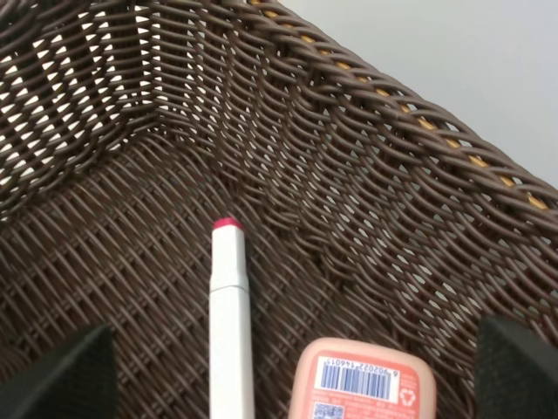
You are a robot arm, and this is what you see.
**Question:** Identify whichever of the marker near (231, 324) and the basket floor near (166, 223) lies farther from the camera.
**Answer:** The farther one is the basket floor.

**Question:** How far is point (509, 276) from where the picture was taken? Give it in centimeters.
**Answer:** Approximately 19.9 cm.

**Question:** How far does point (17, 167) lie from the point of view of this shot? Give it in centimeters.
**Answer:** 25.0 cm or so.

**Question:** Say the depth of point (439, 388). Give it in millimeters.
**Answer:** About 235 mm.

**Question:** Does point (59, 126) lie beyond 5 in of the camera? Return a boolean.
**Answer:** true

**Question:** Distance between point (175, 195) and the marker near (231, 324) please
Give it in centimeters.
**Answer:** Straight line: 8.4 cm.

